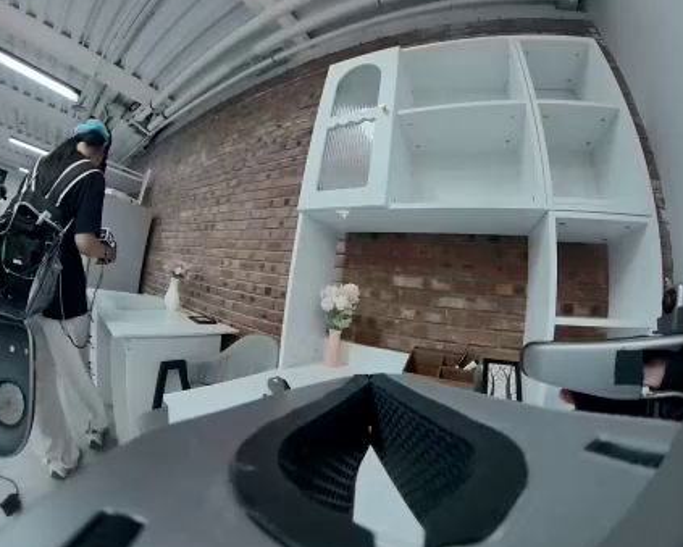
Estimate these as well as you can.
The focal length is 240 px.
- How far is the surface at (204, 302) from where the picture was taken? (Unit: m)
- 1.506 meters
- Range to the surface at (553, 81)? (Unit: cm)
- 56.7 centimeters
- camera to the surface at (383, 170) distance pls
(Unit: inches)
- 25.1 inches
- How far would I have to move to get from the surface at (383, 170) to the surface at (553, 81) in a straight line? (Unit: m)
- 0.817 meters
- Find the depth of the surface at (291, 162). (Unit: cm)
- 128.1 centimeters
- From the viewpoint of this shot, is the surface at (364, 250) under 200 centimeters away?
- Yes
